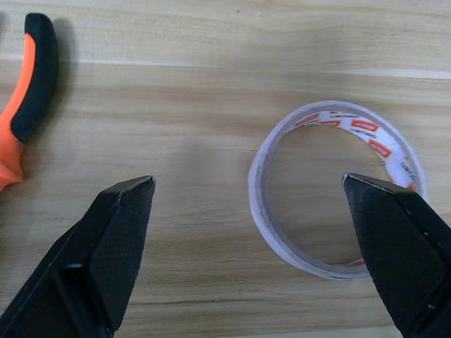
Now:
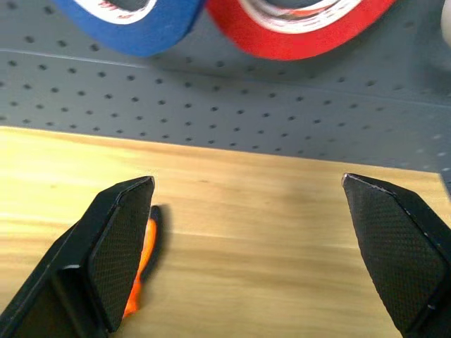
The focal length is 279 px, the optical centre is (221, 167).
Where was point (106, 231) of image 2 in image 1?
on the gripper
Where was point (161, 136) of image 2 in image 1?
out of view
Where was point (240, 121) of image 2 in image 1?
out of view
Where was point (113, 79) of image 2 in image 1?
out of view
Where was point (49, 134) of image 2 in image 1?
out of view
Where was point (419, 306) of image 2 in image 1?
on the gripper
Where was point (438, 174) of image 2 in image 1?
out of view
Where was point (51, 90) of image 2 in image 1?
out of view
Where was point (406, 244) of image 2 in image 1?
on the gripper
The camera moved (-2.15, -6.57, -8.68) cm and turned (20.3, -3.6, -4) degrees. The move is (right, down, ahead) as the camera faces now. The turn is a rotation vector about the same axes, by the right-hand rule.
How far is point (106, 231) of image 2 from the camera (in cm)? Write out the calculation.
Same point in image 1: it moves with the camera, so can't triangulate
Depth by eye ≈ 6.5 cm
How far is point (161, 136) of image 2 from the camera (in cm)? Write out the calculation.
Same point in image 1: out of view, so can't triangulate
Depth by eye ≈ 30.5 cm
